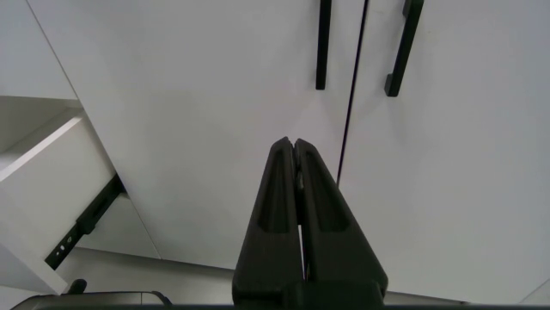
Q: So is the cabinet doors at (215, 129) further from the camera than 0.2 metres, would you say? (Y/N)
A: Y
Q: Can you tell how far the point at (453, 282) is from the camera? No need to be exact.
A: About 53 centimetres
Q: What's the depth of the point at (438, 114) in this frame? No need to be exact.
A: About 33 centimetres
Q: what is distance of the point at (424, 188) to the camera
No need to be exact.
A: About 40 centimetres
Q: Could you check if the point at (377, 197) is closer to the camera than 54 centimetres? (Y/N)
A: Y
